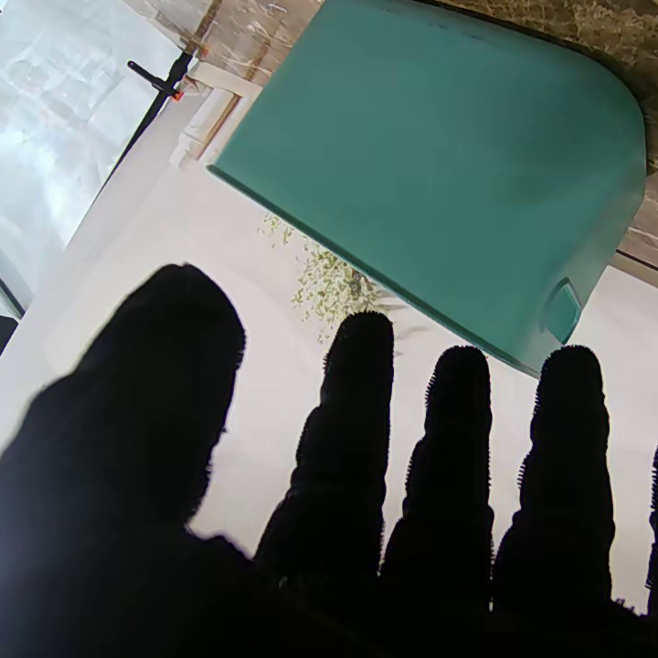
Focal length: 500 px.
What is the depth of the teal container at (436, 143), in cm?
24.5
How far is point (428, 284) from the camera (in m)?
0.231
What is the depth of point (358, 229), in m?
0.250
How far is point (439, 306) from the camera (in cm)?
22.8
